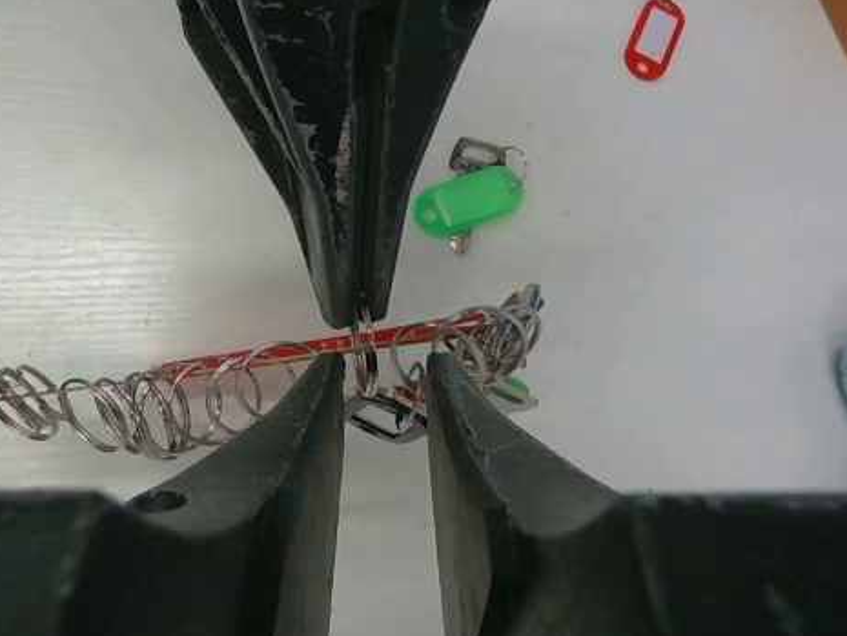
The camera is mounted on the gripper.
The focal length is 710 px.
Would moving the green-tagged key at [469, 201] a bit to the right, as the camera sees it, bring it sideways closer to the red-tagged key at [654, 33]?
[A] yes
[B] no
A
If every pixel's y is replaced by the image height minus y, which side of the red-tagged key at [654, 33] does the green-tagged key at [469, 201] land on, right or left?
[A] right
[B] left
B
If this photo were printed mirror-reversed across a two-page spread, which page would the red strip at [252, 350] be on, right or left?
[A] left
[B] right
B
